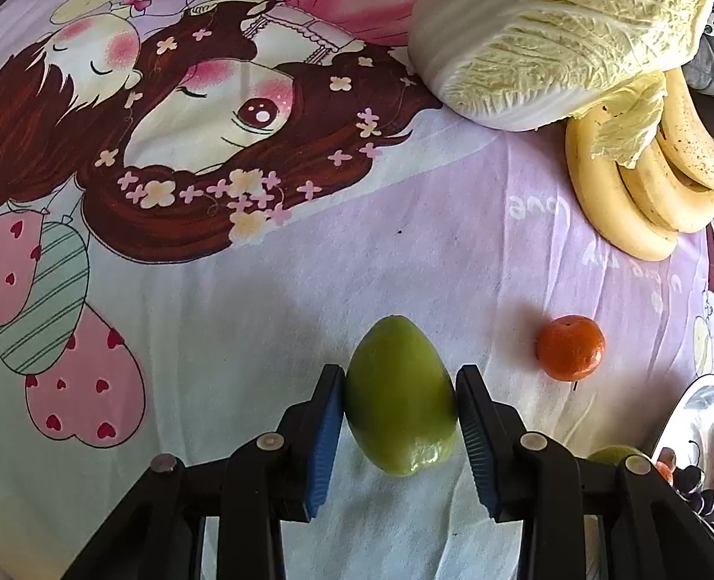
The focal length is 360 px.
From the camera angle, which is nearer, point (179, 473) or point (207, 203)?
point (179, 473)

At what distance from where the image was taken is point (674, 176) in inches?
6.32

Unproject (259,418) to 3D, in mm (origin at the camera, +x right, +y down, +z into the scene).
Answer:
(-39, 50, 132)

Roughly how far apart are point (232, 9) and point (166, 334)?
19.3 cm

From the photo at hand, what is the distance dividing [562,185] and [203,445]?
0.24m

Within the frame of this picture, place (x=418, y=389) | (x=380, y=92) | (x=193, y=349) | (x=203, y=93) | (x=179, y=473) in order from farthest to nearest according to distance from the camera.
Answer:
(x=380, y=92) > (x=203, y=93) > (x=193, y=349) > (x=418, y=389) > (x=179, y=473)

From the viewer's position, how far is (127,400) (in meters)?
0.12

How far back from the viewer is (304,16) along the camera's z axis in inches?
7.05

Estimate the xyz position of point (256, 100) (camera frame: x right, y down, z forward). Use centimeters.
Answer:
(-5.4, -9.5, 16.0)

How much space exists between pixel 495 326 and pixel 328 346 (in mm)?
81

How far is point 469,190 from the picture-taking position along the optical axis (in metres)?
0.18

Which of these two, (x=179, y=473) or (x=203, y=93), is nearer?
(x=179, y=473)

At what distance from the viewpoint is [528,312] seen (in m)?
0.17

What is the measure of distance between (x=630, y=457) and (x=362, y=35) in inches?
9.98

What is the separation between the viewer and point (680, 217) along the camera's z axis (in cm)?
16.6

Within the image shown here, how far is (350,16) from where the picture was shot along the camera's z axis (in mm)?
194

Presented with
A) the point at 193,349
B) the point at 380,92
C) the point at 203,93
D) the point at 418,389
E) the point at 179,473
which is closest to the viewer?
the point at 179,473

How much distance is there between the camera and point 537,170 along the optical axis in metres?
0.19

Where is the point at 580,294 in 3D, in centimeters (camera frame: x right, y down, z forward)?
(13.3, 0.4, 18.4)

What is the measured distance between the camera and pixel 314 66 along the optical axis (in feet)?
0.57

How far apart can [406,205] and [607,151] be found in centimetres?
10.6

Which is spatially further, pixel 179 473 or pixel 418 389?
pixel 418 389

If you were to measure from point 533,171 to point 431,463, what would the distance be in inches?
7.01
